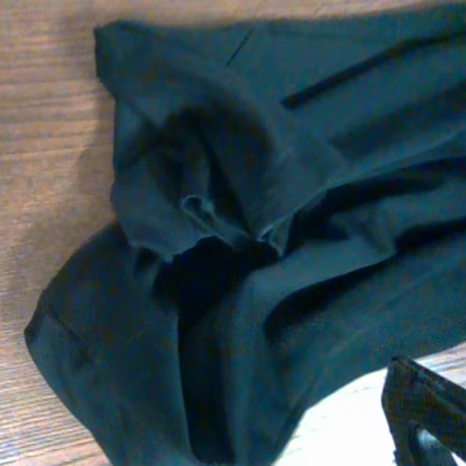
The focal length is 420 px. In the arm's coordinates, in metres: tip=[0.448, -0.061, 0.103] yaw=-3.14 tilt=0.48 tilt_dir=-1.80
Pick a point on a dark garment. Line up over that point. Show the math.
Dark garment: pixel (354, 194)
Spot straight below the gripper: (161, 325)
Gap right in the picture ≈ 0.093 m
Gap up in the picture ≈ 0.054 m
Picture right, in the arm's axes = (cos(yaw), sin(yaw)) = (cos(-3.14), sin(-3.14)) = (-1.000, -0.002)
Picture up, in the arm's axes = (-sin(yaw), cos(yaw)) = (0.002, -1.000)
Move = gap right · picture right + gap up · picture up = 0.093 · (-1.000, -0.002) + 0.054 · (0.002, -1.000) = (-0.093, -0.054) m
Goal = tip + move = (0.448, -0.061) + (-0.093, -0.054) = (0.355, -0.115) m
Distance to move = √((-0.093)² + (-0.054)²) = 0.108 m
Lined up before moving (within 0.02 m)? 0.108 ≥ 0.02, so no
